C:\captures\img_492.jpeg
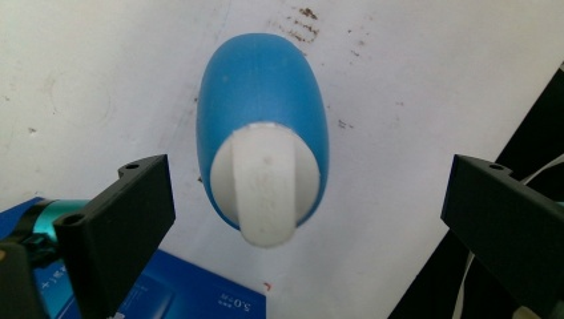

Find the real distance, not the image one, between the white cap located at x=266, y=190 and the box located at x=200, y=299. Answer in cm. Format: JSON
{"result_cm": 22.3}

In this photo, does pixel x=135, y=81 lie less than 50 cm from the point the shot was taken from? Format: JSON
{"result": true}

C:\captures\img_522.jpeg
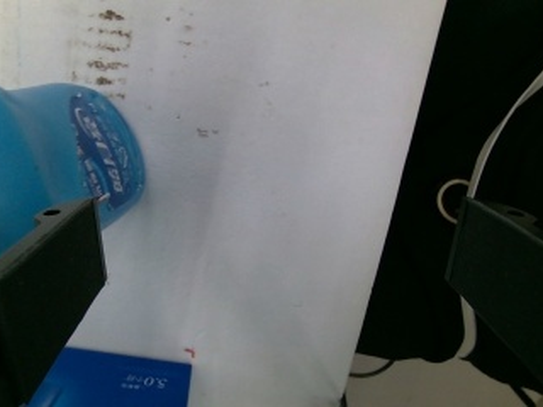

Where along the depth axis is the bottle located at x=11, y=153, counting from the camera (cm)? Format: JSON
{"result_cm": 11.6}

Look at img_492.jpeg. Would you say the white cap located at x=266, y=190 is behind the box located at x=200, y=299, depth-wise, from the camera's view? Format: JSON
{"result": false}

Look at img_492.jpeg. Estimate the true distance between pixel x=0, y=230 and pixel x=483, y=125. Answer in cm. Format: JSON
{"result_cm": 43.9}

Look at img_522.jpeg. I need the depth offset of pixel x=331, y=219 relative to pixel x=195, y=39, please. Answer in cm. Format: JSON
{"result_cm": 4.5}

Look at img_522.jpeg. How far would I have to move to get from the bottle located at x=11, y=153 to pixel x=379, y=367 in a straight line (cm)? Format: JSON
{"result_cm": 125.4}

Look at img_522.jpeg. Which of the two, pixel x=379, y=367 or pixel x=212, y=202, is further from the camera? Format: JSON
{"result": "pixel x=379, y=367"}

